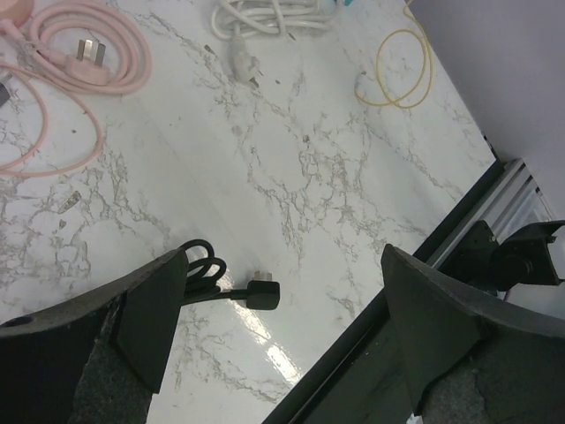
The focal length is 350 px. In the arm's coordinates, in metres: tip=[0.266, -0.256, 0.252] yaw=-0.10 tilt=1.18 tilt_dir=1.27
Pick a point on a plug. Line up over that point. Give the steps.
Plug: at (89, 71)
Going straight down, the gripper lands at: (186, 284)
Offset right in the image ≈ -0.112 m
Offset up in the image ≈ 0.193 m
Image right, in the arm's axes = (cos(yaw), sin(yaw)) = (cos(-0.10), sin(-0.10)) = (0.995, -0.100)
Image up, in the arm's axes = (-sin(yaw), cos(yaw)) = (0.100, 0.995)
Move = offset right · image right + offset up · image up = -0.112 · (0.995, -0.100) + 0.193 · (0.100, 0.995) = (-0.092, 0.203) m
New position = tip + move = (0.266, -0.256) + (-0.092, 0.203) = (0.174, -0.053) m
Length of the move = √((-0.092)² + 0.203²) = 0.223 m
Lined up already (within 0.02 m)? 0.223 ≥ 0.02, so no
